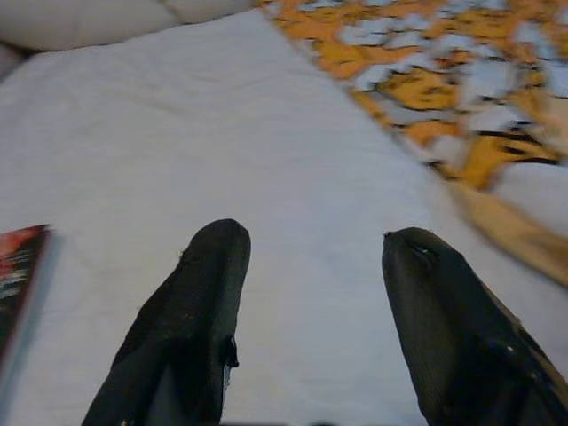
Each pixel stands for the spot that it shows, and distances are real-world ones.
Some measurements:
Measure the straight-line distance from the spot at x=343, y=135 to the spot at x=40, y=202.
approx 41.5 cm
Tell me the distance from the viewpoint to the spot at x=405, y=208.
Depth: 37.9 cm.
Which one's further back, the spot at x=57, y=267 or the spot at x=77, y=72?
Looks like the spot at x=77, y=72.
